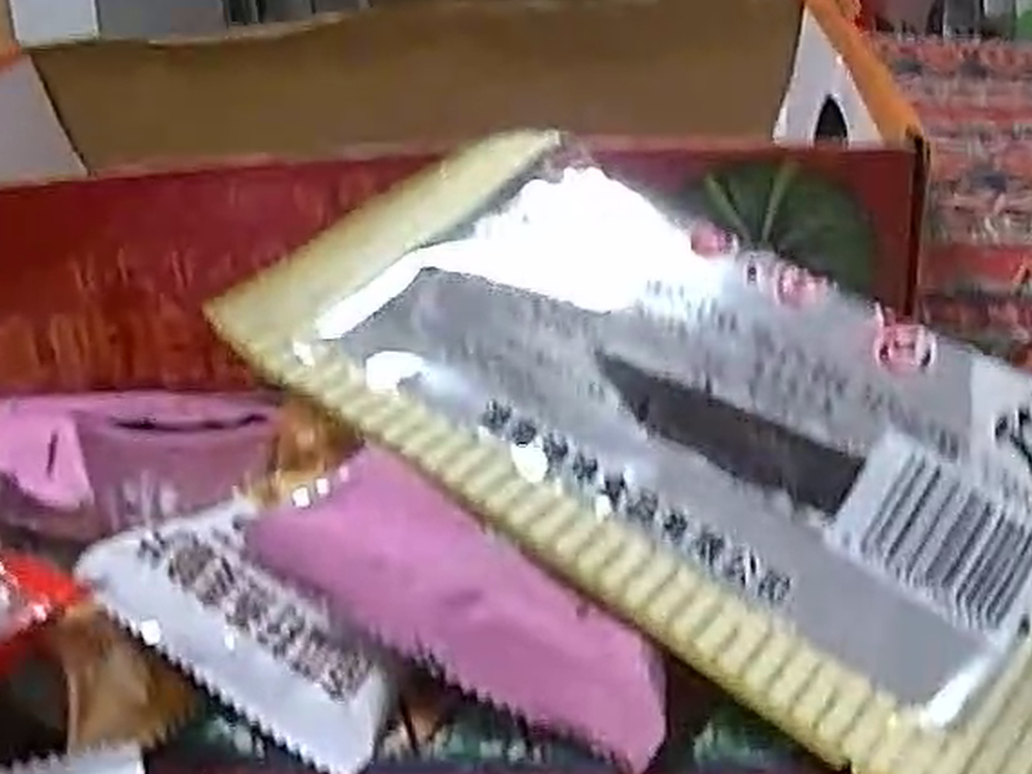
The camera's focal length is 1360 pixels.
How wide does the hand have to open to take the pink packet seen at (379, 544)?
2.4 cm.
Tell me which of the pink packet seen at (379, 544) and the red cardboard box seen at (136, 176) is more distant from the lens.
The red cardboard box.
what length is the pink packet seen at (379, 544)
7.2 cm.
